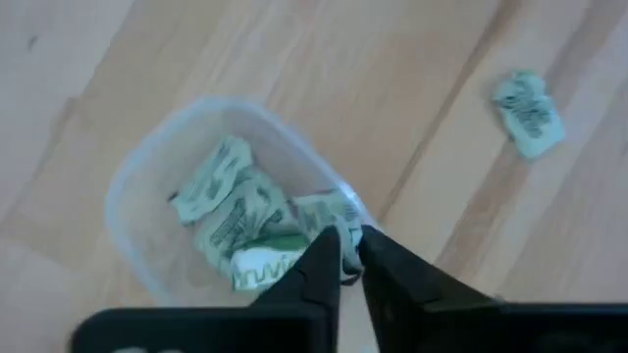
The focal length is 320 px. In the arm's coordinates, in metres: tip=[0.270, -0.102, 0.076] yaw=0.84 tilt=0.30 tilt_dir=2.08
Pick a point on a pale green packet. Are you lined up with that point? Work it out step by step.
Pale green packet: pixel (333, 218)
Spot straight below the gripper: (332, 217)
Offset right in the image ~ 0.001 m
Offset up in the image ~ -0.001 m
Image right, in the arm's axes = (cos(yaw), sin(yaw)) = (cos(0.84), sin(0.84)) = (0.667, 0.745)
Image up, in the arm's axes = (-sin(yaw), cos(yaw)) = (-0.745, 0.667)
Move = offset right * image right + offset up * image up = 0.001 * (0.667, 0.745) + (-0.001) * (-0.745, 0.667) = (0.001, 0.000) m
Goal = tip + move = (0.270, -0.102) + (0.001, 0.000) = (0.271, -0.102) m
Length of the move = sqrt(0.001**2 + 0.000**2) = 0.001 m
Lined up (within 0.02 m)? 0.001 < 0.02, so yes
